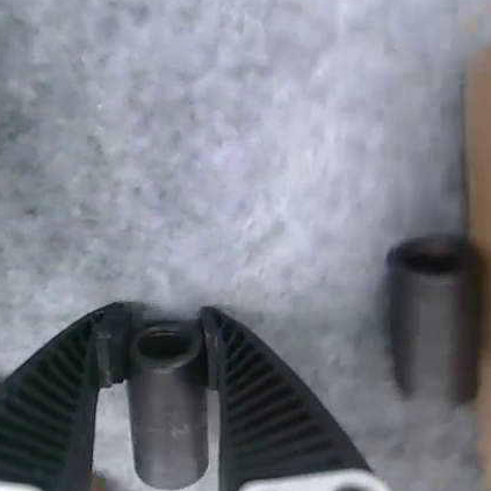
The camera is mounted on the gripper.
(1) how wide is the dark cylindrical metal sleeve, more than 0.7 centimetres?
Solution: Yes
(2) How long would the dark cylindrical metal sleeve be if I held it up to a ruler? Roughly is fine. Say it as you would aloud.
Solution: Four centimetres
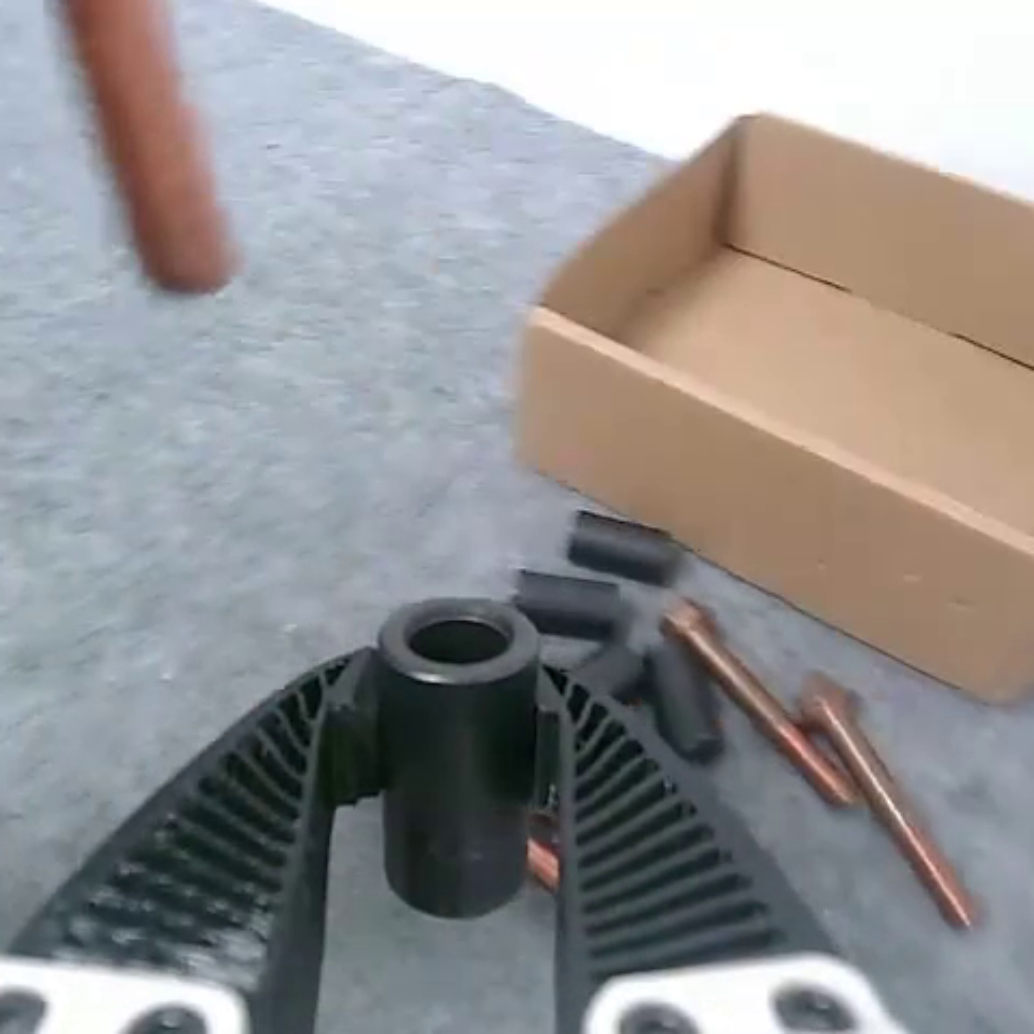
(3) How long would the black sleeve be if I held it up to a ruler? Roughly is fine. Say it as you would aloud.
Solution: Four centimetres
